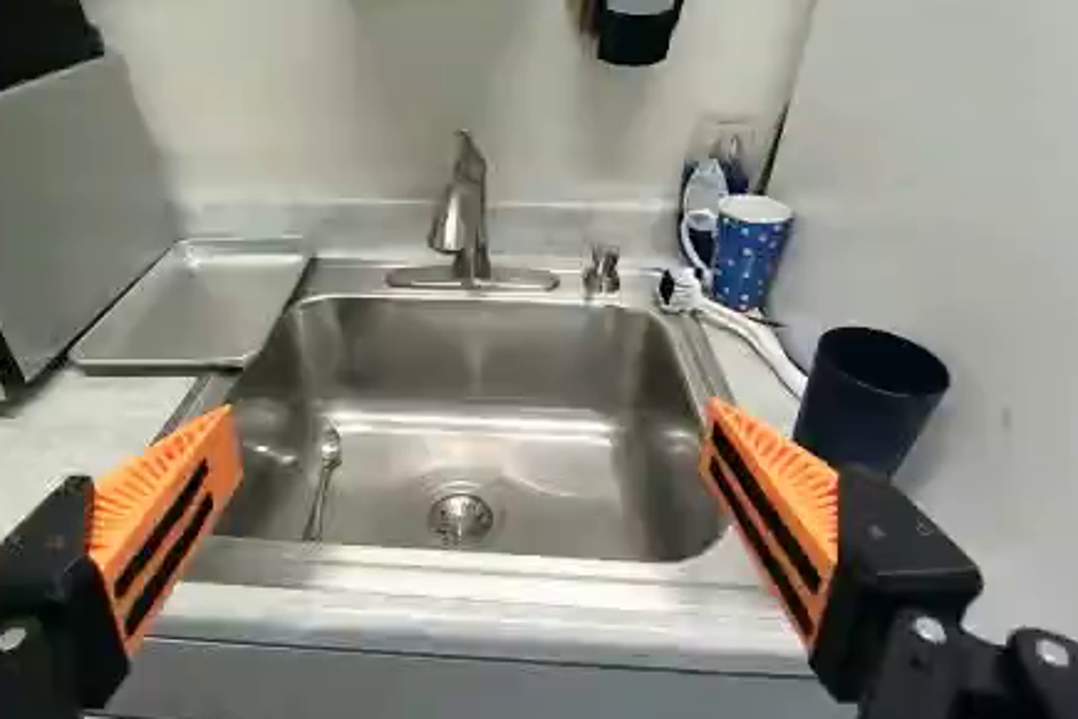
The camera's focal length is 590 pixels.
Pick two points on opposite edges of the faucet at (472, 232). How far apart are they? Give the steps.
Physical size ≈ 21.7 cm
Edges: (472, 137), (472, 288)
Apparent size = 288 - 137 = 151 px
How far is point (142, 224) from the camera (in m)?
0.865
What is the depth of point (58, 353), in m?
0.701
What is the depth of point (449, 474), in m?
0.844
